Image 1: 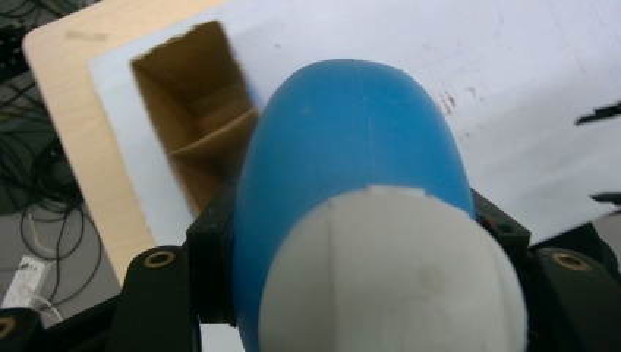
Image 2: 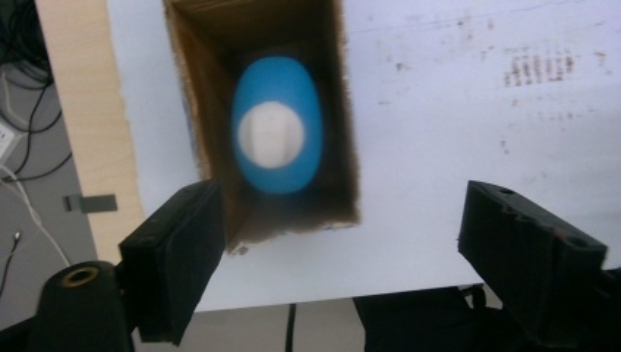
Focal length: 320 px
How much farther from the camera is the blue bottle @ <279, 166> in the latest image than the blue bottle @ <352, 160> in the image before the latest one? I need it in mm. 81
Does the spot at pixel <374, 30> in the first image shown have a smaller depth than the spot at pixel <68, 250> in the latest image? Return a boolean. true
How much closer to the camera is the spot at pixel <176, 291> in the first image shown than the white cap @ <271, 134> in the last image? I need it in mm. 84
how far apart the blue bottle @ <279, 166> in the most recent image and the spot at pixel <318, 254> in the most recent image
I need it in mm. 239
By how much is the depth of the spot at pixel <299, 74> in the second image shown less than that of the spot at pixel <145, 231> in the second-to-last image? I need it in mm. 295
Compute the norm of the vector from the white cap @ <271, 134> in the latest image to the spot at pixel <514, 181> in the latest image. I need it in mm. 324
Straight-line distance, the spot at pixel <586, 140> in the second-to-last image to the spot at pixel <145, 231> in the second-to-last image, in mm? 672
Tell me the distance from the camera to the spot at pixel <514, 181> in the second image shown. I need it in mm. 358
